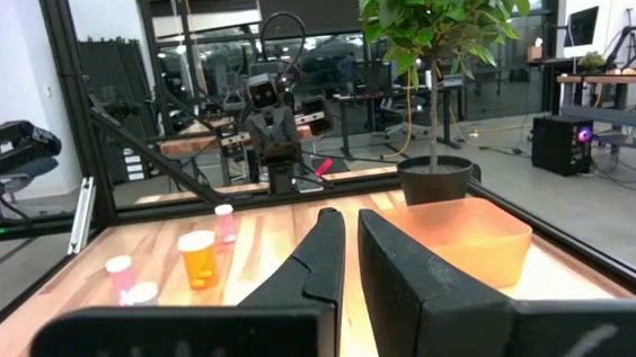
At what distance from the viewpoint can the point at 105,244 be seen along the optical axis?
0.651 metres

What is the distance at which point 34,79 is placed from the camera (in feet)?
11.232

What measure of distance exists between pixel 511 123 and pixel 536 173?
162.2 cm

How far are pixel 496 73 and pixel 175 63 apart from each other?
3.767 meters

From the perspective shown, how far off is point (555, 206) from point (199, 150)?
236.2cm

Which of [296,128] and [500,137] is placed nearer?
[296,128]

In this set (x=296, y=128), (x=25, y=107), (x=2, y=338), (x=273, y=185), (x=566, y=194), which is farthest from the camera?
(x=25, y=107)

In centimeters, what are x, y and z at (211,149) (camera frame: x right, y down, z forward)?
(-49.8, -13.8, 172.2)

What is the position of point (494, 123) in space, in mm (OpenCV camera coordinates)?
(2243, -704, 4617)

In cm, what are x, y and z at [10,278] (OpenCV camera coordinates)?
(-47.0, 15.3, 56.8)

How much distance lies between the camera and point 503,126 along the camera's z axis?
4591 mm

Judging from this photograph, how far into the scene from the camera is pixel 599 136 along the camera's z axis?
306.7cm

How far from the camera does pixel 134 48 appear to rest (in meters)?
3.610

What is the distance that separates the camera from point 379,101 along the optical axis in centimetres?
474.0

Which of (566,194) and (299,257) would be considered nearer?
(299,257)

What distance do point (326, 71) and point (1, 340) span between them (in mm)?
4514

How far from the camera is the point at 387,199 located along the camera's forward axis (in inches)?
28.54

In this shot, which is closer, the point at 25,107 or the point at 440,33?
the point at 440,33

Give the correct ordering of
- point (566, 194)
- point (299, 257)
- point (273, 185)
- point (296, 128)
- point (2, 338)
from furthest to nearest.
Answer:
point (566, 194) > point (273, 185) > point (296, 128) > point (2, 338) > point (299, 257)

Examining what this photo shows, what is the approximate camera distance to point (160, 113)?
2062mm

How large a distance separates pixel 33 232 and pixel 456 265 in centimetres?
77.8

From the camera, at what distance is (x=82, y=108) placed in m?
0.665

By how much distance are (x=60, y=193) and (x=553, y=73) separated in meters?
5.166
